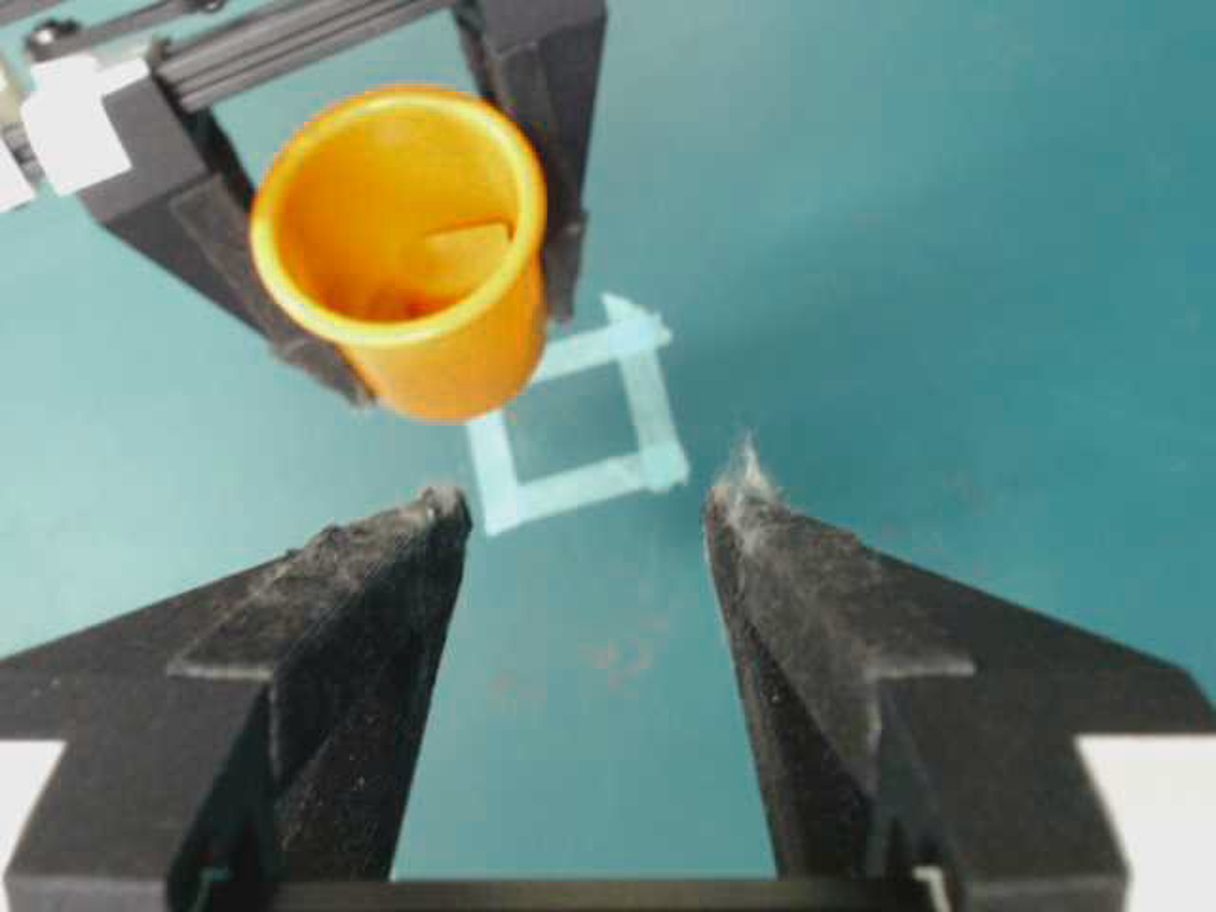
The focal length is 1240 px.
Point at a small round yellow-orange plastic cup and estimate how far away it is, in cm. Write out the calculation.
Location: (399, 219)
Edges: (396, 408), (400, 85)
Size in pixels = √((400 − 396)² + (408 − 85)²) = 323 px
Physical size ≈ 7.0 cm
Distance = focal length × physical size ÷ size in pixels = 1240 × 7.0 ÷ 323 = 26.9 cm
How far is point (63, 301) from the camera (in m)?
0.448
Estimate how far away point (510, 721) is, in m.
0.373
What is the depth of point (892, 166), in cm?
41.2
